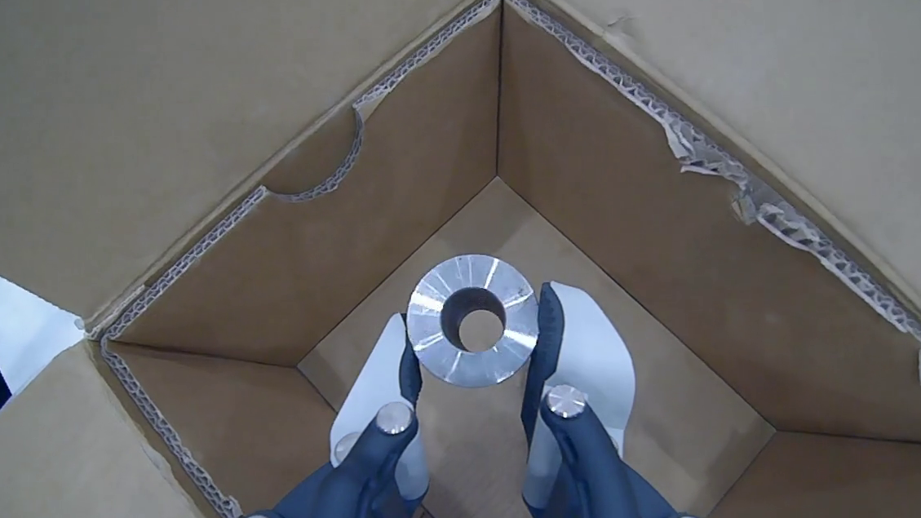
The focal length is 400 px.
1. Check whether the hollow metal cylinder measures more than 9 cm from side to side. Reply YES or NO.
NO.
